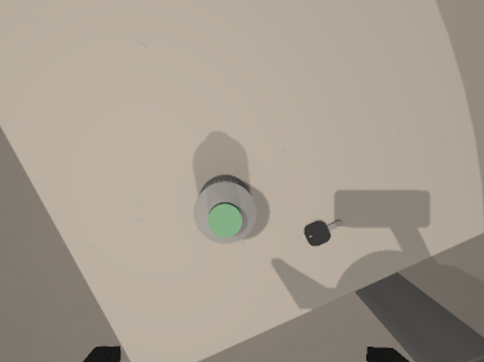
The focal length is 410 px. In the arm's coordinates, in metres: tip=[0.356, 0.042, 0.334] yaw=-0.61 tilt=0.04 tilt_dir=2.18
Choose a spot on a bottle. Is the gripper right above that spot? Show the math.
Bottle: at (224, 210)
Going straight down, the gripper lands at: (231, 214)
Offset right in the picture ~ -0.006 m
Offset up in the picture ~ 0.003 m
Picture right, in the arm's axes = (cos(yaw), sin(yaw)) = (cos(-0.61), sin(-0.61)) = (0.820, -0.573)
Picture up, in the arm's axes = (-sin(yaw), cos(yaw)) = (0.573, 0.820)
Move = offset right * picture right + offset up * picture up = -0.006 * (0.820, -0.573) + 0.003 * (0.573, 0.820) = (-0.003, 0.006) m
Target = tip + move = (0.356, 0.042) + (-0.003, 0.006) = (0.353, 0.048) m
Distance to move = sqrt((-0.003)**2 + 0.006**2) = 0.007 m
Lined up (within 0.02 m)? 0.007 < 0.02, so yes
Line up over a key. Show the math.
Key: at (319, 232)
Going straight down, the gripper lands at: (231, 214)
Offset right in the picture ~ 0.106 m
Offset up in the picture ~ -0.044 m
Picture right, in the arm's axes = (cos(yaw), sin(yaw)) = (cos(-0.61), sin(-0.61)) = (0.820, -0.573)
Picture up, in the arm's axes = (-sin(yaw), cos(yaw)) = (0.573, 0.820)
Move = offset right * picture right + offset up * picture up = 0.106 * (0.820, -0.573) + (-0.044) * (0.573, 0.820) = (0.062, -0.097) m
Target = tip + move = (0.356, 0.042) + (0.062, -0.097) = (0.418, -0.055) m
Distance to move = sqrt(0.062**2 + (-0.097)**2) = 0.115 m
Lined up already (within 0.02 m)? 0.115 >= 0.02, so no
